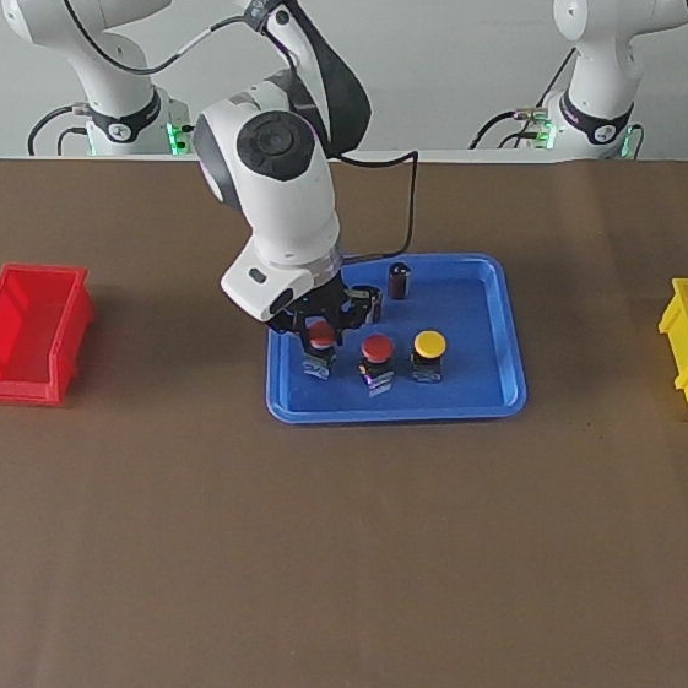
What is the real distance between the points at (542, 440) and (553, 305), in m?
0.21
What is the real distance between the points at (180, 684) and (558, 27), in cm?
100.8
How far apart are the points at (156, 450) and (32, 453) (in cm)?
15.2
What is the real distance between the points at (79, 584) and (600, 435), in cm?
65.1
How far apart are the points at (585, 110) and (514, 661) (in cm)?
89.3
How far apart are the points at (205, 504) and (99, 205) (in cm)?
53.4
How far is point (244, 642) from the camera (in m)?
0.81
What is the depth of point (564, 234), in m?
1.16
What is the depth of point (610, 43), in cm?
114.6
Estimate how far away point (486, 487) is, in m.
0.92
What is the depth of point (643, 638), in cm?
82.1
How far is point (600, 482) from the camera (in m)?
0.93
